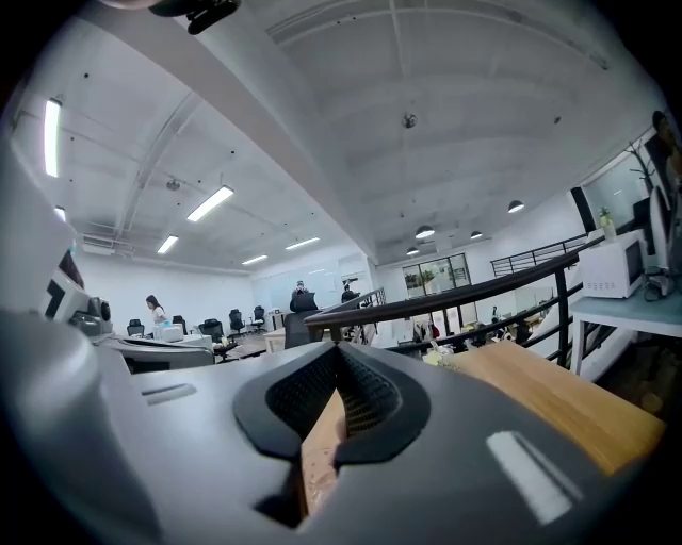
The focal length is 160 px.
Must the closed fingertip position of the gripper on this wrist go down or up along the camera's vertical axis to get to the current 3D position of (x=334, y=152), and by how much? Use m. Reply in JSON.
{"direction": "up", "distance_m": 2.253}

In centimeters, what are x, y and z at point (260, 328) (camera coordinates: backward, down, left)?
(-607.4, 250.3, 329.1)

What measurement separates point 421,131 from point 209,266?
25.792 feet

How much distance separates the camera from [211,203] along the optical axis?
2.125m

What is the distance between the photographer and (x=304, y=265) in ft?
20.418

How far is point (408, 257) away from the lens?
6372 mm

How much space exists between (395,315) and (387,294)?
19.026 feet

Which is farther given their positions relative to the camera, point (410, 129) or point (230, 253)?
point (230, 253)

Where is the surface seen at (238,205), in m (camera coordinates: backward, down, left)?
(-3.652, -1.633, 2.655)

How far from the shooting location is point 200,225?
12.770 ft

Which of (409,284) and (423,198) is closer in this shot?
(423,198)

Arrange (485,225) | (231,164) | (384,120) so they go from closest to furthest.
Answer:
(384,120)
(231,164)
(485,225)

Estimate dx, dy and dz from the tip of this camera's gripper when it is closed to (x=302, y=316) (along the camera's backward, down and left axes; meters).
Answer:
(-1.413, 0.422, 0.362)

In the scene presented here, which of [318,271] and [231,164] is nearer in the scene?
[231,164]

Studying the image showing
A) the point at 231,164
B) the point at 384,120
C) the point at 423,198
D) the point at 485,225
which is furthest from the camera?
the point at 485,225

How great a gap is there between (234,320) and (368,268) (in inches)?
226.74

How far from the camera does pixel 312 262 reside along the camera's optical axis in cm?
617.2

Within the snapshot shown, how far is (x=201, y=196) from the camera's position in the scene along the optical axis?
2881 millimetres

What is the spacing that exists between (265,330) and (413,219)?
24.604 ft

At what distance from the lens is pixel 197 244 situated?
486.9 centimetres

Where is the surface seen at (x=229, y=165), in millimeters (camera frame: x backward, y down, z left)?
(-2410, -1967, 2102)

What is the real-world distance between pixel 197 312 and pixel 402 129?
26.205ft

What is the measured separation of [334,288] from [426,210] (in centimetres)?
453.7

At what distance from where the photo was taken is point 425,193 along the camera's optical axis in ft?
14.400

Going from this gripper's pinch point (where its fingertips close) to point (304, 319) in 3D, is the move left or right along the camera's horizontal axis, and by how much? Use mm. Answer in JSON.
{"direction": "left", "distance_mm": 204}

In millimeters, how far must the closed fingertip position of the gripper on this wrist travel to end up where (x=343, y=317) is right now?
773

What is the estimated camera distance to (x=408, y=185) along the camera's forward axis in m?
4.026
